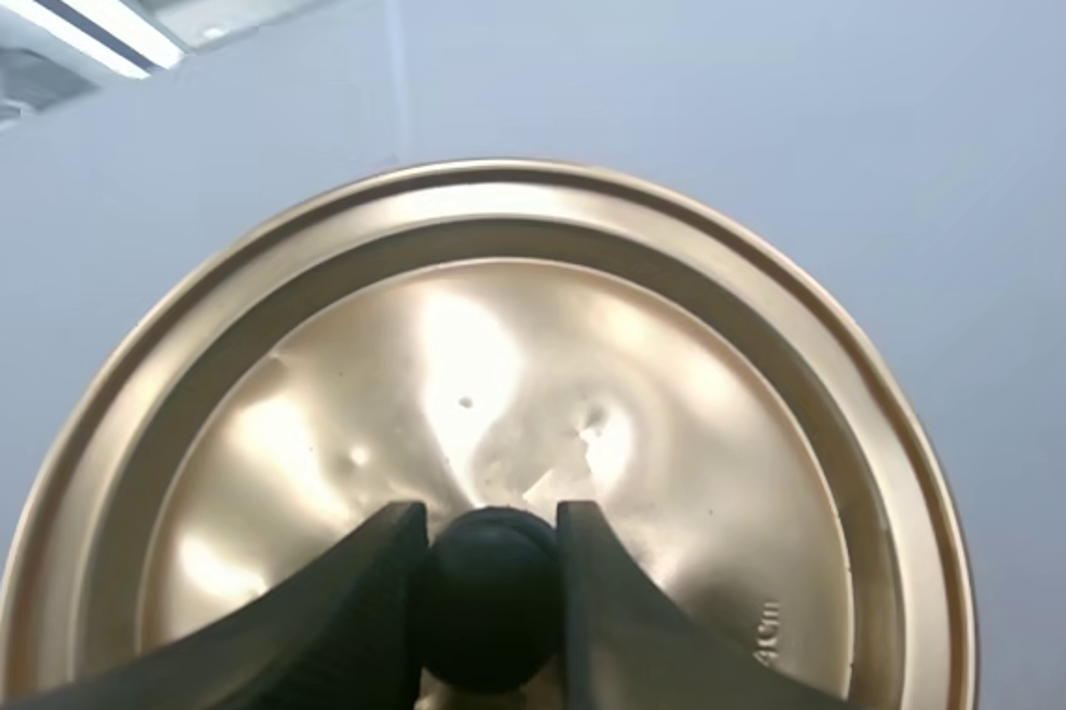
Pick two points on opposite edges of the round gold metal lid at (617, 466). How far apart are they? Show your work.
Real span ≈ 16.8 cm
Edges: (76, 411), (951, 501)
Apparent span = √((951 - 76)² + (501 - 411)²) = 880 px
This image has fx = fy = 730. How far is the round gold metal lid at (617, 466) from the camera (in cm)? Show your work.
Distance from the camera = focal length × real span / apparent span = 730 × 16.8 / 880 = 13.9 cm
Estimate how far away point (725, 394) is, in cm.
14.8
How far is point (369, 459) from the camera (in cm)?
14.4
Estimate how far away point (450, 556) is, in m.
0.117
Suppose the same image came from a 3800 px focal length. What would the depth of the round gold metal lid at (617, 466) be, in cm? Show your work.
Distance from the camera = focal length × real span / apparent span = 3800 × 16.8 / 880 = 72.5 cm
